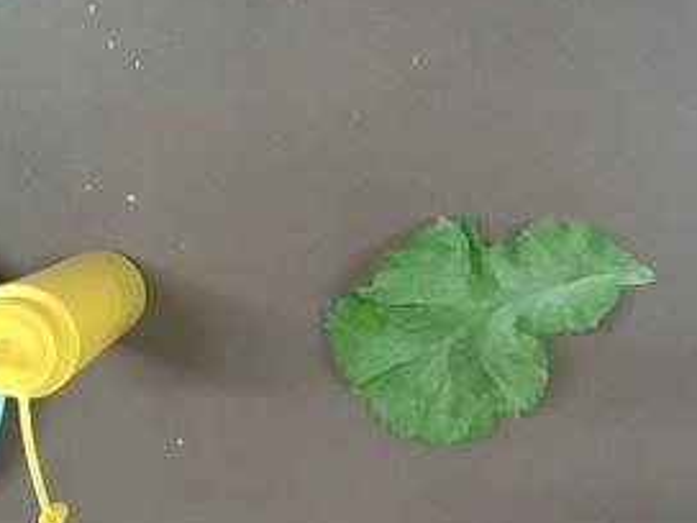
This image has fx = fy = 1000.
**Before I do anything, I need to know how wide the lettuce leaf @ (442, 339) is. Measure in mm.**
Around 104 mm

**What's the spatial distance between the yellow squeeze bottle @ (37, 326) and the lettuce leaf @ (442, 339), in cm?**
Around 22.5 cm

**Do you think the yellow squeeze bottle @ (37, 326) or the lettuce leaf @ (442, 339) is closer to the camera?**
The yellow squeeze bottle

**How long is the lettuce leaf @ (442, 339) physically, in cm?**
Around 14.6 cm

